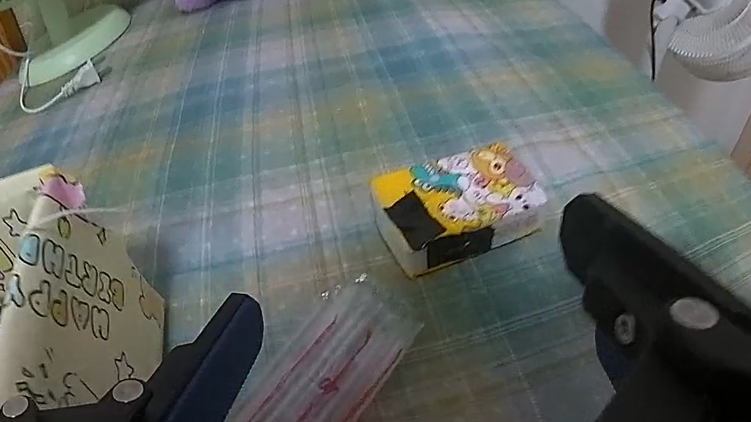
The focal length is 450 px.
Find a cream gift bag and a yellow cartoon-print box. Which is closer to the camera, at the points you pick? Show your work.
Cream gift bag: pixel (79, 328), depth ≈ 10.8 cm
Yellow cartoon-print box: pixel (448, 210), depth ≈ 20.4 cm
Compare the depths: 10.8 < 20.4
Answer: cream gift bag
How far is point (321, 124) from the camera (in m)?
0.290
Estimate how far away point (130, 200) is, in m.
0.242
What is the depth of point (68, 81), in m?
0.364
